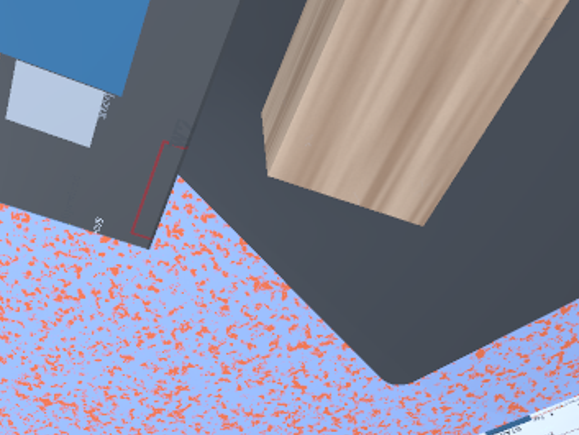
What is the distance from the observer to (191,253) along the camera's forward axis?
25.0cm

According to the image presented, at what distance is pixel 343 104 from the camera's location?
6.60 inches

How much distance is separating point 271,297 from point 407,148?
4.43 inches

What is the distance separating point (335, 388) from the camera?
0.299 m

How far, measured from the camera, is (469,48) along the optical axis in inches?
6.40

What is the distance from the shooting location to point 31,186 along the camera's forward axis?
0.407ft

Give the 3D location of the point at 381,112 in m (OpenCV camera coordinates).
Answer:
(0.025, -0.028, 0.170)

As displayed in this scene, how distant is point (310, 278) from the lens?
0.259m

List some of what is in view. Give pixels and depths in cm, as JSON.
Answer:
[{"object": "box", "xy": [110, 32], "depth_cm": 10.9}, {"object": "block", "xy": [432, 20], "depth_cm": 15.8}]

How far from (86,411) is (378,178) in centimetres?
20.7

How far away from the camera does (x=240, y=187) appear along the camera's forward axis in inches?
9.17

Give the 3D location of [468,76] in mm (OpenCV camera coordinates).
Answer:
(47, -37, 167)

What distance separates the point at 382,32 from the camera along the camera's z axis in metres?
0.158
